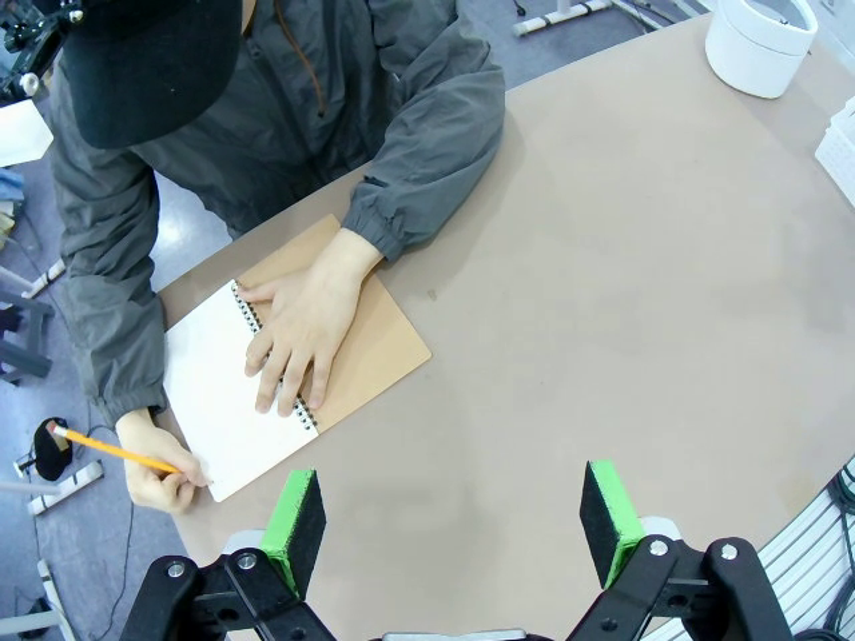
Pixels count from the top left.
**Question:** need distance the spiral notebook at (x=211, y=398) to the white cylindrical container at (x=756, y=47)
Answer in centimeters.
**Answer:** 78.1 centimetres

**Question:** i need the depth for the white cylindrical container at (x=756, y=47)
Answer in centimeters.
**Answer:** 42.9 centimetres

